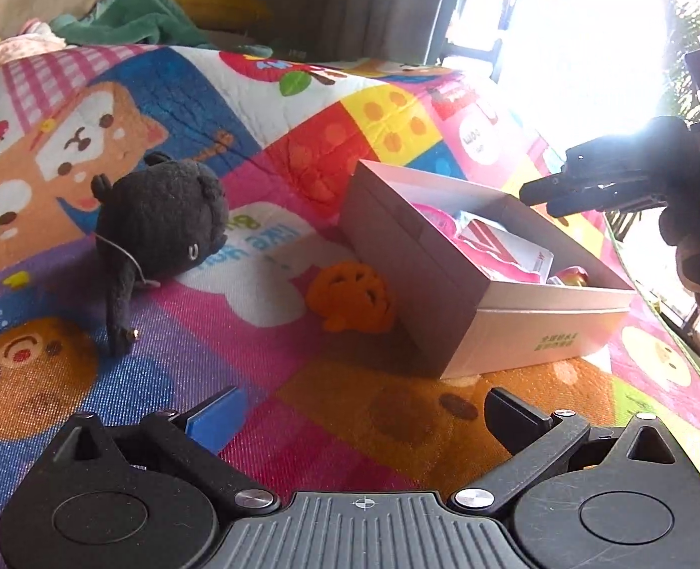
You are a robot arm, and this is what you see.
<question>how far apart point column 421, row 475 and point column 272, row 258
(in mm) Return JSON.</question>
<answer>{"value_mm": 188}</answer>
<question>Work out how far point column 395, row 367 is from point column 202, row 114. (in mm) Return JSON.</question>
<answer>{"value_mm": 304}</answer>
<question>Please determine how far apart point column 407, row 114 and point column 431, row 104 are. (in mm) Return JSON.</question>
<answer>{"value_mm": 48}</answer>
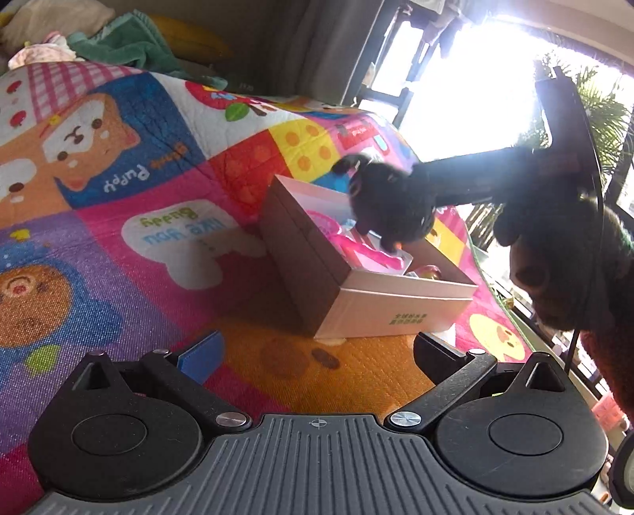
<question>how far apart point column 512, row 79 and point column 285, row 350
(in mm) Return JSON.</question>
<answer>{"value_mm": 2557}</answer>
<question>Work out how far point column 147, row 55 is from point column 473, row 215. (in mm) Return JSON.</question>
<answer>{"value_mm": 1899}</answer>
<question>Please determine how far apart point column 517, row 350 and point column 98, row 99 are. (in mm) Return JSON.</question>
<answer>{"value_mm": 722}</answer>
